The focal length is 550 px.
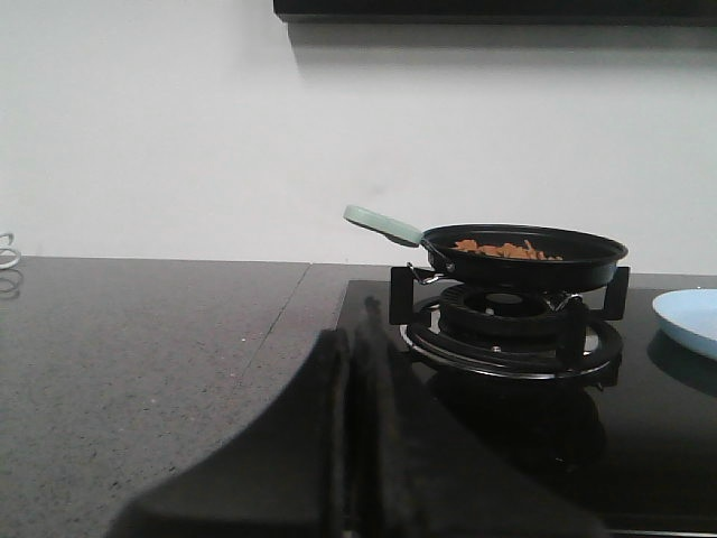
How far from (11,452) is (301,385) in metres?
0.304

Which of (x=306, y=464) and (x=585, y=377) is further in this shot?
(x=585, y=377)

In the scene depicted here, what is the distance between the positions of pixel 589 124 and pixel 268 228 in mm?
439

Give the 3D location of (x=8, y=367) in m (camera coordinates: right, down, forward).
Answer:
(-0.271, 0.095, 0.428)

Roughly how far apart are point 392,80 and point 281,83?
14.2 cm

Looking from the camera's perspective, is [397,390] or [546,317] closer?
[397,390]

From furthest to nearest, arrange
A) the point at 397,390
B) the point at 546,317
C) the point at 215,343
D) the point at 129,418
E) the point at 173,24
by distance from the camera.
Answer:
1. the point at 173,24
2. the point at 215,343
3. the point at 546,317
4. the point at 129,418
5. the point at 397,390

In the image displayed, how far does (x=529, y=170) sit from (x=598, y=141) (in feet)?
0.300

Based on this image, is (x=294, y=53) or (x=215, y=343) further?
(x=294, y=53)

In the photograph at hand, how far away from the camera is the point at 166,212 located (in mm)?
754

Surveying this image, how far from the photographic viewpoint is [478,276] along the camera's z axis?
0.410 meters

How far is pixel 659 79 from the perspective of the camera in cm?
68.3

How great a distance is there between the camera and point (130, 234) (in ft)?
2.508

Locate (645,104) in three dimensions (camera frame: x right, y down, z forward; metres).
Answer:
(0.357, -0.174, 0.691)

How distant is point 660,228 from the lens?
0.726 m

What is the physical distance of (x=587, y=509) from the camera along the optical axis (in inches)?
10.40

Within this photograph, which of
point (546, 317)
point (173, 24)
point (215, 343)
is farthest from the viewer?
point (173, 24)

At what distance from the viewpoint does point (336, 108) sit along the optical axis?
71.0 centimetres

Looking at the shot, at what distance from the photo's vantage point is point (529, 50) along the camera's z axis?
68.4 cm

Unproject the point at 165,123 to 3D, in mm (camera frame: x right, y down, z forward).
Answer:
(-255, -158, 725)

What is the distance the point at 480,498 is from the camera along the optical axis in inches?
2.39

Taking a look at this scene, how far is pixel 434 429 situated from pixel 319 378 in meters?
0.024

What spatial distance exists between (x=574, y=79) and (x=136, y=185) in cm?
58.6
